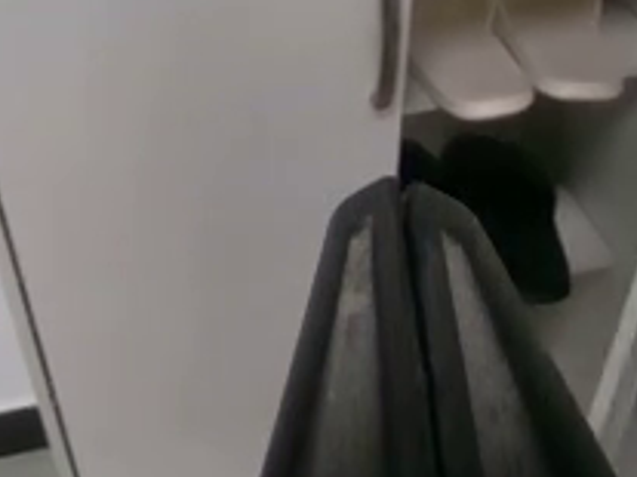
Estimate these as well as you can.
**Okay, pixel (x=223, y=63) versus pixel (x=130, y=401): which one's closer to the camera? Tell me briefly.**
Pixel (x=223, y=63) sits closer.

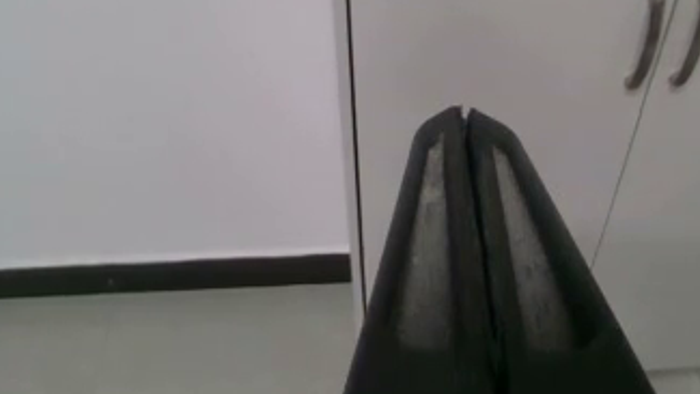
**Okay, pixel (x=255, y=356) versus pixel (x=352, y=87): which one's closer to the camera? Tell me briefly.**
Pixel (x=352, y=87) sits closer.

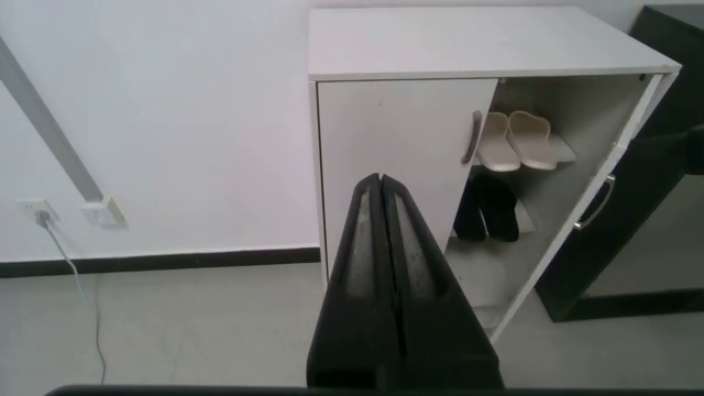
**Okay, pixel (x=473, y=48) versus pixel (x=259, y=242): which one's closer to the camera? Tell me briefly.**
Pixel (x=473, y=48) sits closer.

